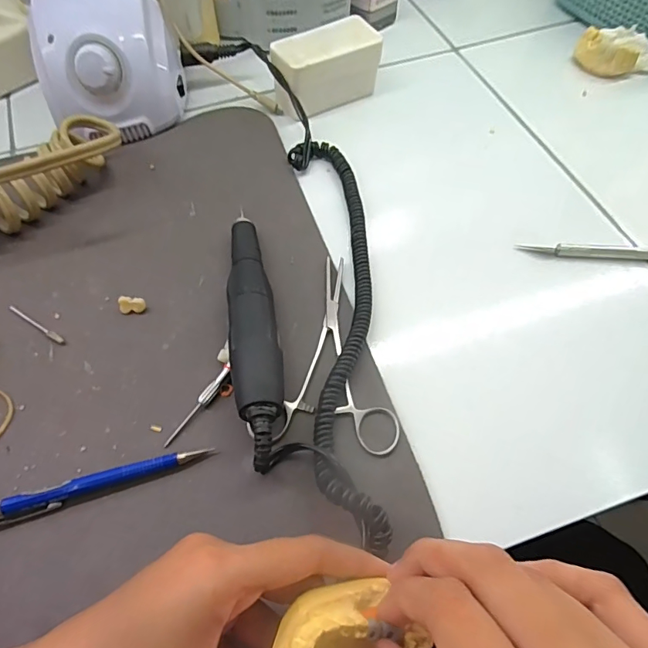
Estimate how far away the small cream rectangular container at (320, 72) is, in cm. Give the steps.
Opposite edges: (279, 70), (381, 35)
True span ≈ 8.8 cm
Apparent span = sqrt((381 - 279)^2 + (70 - 35)^2) = 108 px
Focal length ≈ 460 px
Distance from the camera = focal length * true span / apparent span = 460 * 8.8 / 108 = 37.5 cm
